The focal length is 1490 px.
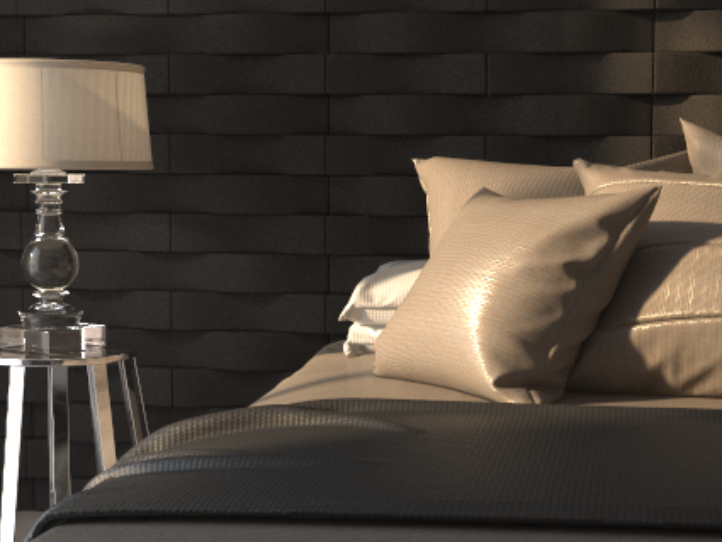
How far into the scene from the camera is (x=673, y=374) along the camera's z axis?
8.53 feet

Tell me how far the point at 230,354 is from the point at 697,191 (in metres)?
1.47

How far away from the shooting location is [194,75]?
3782 millimetres

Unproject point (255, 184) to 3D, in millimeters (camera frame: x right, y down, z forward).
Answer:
(-262, -216, 3762)

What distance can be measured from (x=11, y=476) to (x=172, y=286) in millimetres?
815

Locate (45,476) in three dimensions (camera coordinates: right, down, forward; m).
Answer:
(-0.83, 0.54, 3.93)

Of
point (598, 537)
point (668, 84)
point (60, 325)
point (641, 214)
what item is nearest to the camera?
point (598, 537)

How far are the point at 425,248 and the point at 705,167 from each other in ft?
2.83

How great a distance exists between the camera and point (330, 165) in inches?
147

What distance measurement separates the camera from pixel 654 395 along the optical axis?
2650 mm

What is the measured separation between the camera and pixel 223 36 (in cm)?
376

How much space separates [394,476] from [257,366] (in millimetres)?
1886

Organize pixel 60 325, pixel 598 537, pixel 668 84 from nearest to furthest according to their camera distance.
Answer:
pixel 598 537 < pixel 60 325 < pixel 668 84

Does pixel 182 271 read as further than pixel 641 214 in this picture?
Yes

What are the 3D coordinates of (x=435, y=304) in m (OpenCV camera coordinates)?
(0.13, 0.06, 2.67)

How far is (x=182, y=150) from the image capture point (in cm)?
380

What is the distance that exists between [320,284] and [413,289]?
3.42 ft

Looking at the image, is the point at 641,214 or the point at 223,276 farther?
the point at 223,276

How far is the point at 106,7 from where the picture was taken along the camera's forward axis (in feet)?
12.6

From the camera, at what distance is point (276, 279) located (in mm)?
3783

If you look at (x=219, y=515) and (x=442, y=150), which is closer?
(x=219, y=515)

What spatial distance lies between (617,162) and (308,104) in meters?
0.78

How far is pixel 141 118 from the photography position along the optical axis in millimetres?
3310
